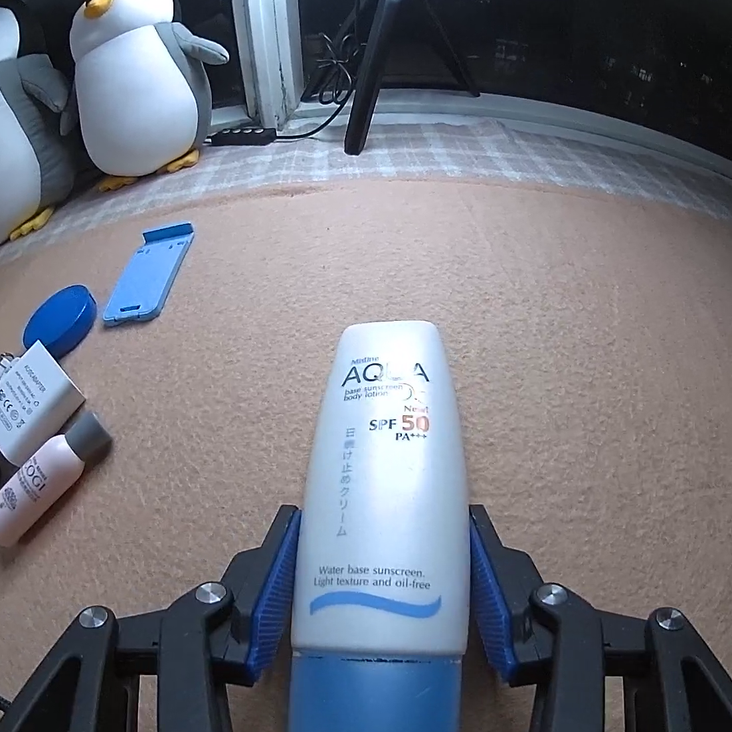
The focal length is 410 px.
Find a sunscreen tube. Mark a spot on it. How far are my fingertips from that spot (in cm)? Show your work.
Where the fingertips would meet: pixel (384, 521), depth ≈ 12.9 cm
Sunscreen tube: pixel (387, 480), depth ≈ 10.1 cm
Forward = object depth − fingertip depth = 10.1 − 12.9 = -2.8 cm
Right of the fingertips ≈ 0.1 cm
Down from the fingertips ≈ -1.9 cm
Straight-line distance = √(forward² + right² + down²) = √((-2.8)² + 0.1² + (-1.9)²) = 3.4 cm
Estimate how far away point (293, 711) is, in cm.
7.8
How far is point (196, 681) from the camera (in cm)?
5.1
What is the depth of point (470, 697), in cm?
9.6
